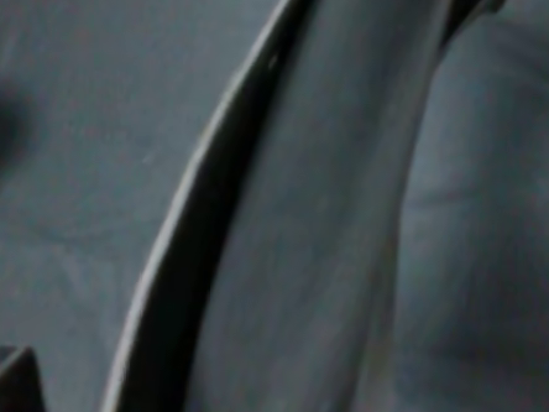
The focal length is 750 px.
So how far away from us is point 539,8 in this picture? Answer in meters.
Roughly 0.449 metres
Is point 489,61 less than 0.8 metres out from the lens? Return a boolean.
True
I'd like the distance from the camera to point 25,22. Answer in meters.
Roughly 0.454 metres
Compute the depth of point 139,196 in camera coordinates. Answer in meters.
Roughly 0.400 metres
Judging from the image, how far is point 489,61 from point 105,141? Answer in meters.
Roughly 0.223 metres
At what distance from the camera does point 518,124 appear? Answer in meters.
Roughly 0.417 metres
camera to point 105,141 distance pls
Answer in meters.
Roughly 0.415 metres
